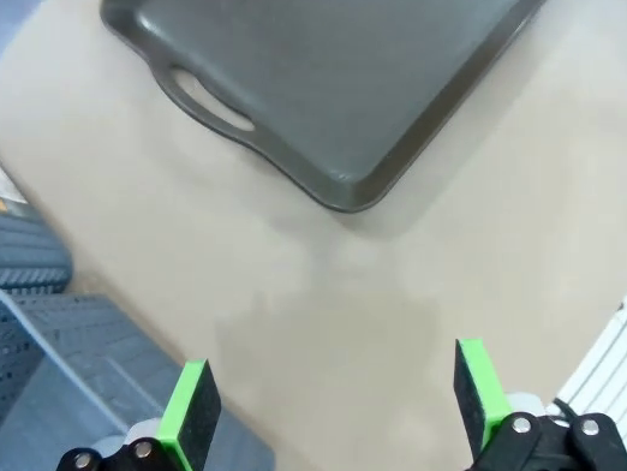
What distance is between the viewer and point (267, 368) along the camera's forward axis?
31.3cm

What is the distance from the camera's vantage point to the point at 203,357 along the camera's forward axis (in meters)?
0.315

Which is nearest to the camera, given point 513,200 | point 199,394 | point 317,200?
point 199,394

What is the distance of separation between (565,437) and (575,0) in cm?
39.3

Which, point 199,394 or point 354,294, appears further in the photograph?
point 354,294

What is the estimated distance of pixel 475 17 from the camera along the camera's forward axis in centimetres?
30.9

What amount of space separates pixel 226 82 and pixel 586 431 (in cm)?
31.5

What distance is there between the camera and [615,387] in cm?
42.8

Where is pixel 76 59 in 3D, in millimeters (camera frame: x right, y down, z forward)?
(-211, -159, 329)

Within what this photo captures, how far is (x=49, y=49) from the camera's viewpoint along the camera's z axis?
0.331 metres

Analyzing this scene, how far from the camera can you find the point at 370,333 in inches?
12.25

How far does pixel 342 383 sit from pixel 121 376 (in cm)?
15.9

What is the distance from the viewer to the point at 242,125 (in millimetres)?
315

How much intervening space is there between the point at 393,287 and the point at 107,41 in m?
0.317

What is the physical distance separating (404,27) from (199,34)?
0.535 ft

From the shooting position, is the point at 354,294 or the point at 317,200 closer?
the point at 317,200

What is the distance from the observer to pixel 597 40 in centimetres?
30.9

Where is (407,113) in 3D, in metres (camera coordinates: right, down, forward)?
(0.070, -0.090, 0.310)

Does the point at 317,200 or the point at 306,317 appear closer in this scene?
the point at 317,200

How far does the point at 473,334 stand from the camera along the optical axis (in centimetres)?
30.8

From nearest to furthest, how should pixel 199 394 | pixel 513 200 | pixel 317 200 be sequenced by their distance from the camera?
pixel 199 394
pixel 317 200
pixel 513 200

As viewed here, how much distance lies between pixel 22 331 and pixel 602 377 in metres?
0.594

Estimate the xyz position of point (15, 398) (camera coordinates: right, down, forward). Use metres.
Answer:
(-0.266, 0.146, 0.307)
